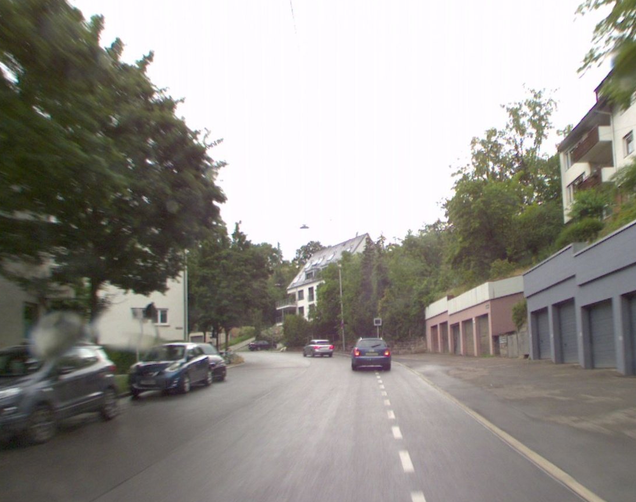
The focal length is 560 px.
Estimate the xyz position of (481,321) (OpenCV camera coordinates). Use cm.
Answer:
(1006, 430, 3346)

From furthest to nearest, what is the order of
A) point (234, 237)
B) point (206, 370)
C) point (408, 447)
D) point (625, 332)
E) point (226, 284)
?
1. point (234, 237)
2. point (226, 284)
3. point (206, 370)
4. point (625, 332)
5. point (408, 447)

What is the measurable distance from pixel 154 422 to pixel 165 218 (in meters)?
8.02

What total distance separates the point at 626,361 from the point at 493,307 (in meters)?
16.2

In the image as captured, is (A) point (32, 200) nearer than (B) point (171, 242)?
Yes

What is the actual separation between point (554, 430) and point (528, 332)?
59.1 ft

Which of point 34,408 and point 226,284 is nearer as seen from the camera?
point 34,408

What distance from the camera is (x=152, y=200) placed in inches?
674

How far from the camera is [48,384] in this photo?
984 centimetres

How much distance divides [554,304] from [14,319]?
19.4m

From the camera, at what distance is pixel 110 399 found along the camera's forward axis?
11818 mm

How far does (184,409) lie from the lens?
40.3 feet

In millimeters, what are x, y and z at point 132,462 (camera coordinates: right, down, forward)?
(-2194, 2513, 6671)

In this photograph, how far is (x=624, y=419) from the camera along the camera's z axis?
8.06 m

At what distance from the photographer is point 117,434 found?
926 centimetres

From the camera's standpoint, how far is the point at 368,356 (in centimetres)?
2338

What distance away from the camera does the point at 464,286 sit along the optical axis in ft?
137

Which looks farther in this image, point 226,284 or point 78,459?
point 226,284

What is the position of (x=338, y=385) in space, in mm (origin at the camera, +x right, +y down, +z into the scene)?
(644, 3923, 16122)

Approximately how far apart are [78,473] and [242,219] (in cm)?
4285

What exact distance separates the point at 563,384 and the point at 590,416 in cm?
516

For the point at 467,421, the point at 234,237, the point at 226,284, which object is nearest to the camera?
the point at 467,421

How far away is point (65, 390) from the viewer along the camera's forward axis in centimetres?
1023
